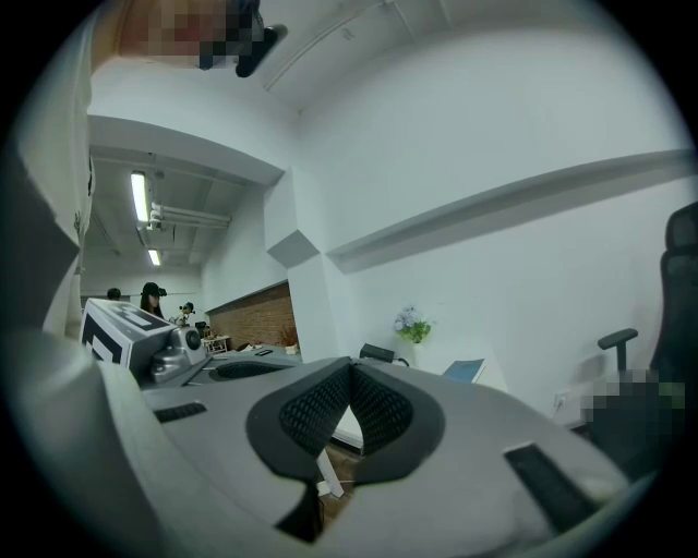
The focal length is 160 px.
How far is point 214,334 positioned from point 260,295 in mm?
3800

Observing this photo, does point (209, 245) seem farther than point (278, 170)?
Yes

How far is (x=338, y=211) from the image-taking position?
0.93 meters

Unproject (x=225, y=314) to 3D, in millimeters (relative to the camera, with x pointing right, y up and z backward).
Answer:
(-2658, -792, -2948)

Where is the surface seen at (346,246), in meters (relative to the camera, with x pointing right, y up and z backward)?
(-0.028, 0.179, -0.962)

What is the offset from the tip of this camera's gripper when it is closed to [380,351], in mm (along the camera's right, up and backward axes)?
(174, -376, -786)

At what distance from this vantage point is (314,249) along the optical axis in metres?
0.98

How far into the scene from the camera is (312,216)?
3.265 ft

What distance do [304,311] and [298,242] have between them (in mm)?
463

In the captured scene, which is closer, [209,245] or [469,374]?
[469,374]

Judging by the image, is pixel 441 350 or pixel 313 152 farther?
pixel 313 152

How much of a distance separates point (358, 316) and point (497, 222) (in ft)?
3.05

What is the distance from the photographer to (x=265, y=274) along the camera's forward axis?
155.8cm

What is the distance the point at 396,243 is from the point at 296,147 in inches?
46.02

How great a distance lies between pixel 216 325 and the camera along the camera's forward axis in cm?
359.6

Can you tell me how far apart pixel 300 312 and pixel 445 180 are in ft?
3.75

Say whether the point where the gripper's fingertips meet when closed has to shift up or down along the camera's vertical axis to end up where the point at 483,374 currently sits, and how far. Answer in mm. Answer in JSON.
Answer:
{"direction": "down", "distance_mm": 399}

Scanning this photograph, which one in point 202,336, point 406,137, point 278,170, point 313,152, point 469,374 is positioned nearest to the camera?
point 469,374

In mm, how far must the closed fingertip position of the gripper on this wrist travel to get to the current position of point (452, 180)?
793

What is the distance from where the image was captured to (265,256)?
5.108 ft

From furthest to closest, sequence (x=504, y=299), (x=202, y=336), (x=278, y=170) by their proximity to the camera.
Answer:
(x=202, y=336)
(x=278, y=170)
(x=504, y=299)

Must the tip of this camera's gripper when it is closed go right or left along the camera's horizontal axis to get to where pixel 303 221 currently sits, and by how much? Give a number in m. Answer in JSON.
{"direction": "left", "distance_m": 0.274}

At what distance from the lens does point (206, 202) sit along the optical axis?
212.1 cm

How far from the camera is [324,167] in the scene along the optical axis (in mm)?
1005

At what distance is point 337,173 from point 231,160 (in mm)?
691

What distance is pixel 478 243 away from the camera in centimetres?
65.5

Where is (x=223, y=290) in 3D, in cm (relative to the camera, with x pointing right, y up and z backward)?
(-234.2, -24.6, -257.2)
